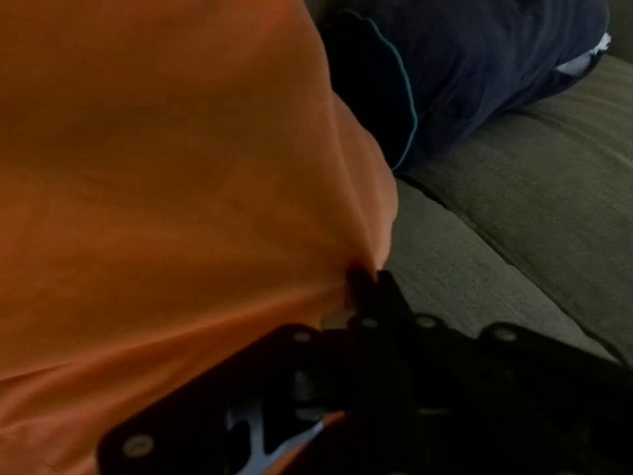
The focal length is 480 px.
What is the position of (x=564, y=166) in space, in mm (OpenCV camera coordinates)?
(323, -93, 658)

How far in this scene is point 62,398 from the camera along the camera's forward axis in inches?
6.03

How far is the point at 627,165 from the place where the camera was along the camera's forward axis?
68.4 cm

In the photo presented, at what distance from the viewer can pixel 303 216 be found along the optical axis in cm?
16.8

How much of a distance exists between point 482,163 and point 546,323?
230 mm

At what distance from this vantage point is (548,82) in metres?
0.635

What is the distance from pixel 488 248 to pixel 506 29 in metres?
0.228

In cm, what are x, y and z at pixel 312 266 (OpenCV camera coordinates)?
(-0.2, 1.0, 16.8)

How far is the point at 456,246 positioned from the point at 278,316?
39.3cm

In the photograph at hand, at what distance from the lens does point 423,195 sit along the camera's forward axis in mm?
597

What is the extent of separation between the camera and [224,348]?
0.162 metres

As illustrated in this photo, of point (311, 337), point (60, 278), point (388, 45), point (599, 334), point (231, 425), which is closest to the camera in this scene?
point (231, 425)

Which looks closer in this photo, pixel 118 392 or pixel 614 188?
pixel 118 392

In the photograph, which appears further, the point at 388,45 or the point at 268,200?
the point at 388,45

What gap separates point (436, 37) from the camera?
455 millimetres

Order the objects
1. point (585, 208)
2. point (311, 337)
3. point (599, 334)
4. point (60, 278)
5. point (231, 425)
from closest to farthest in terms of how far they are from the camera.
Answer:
point (231, 425) < point (311, 337) < point (60, 278) < point (599, 334) < point (585, 208)

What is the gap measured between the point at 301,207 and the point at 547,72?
557 millimetres

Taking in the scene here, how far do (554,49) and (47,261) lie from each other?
2.008 feet

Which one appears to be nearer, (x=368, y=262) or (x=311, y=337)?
(x=311, y=337)

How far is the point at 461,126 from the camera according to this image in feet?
1.692

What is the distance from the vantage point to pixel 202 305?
158mm

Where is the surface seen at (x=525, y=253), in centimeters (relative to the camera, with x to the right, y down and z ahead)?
(23.7, 1.8, 57.1)

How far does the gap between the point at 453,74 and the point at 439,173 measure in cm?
17.2
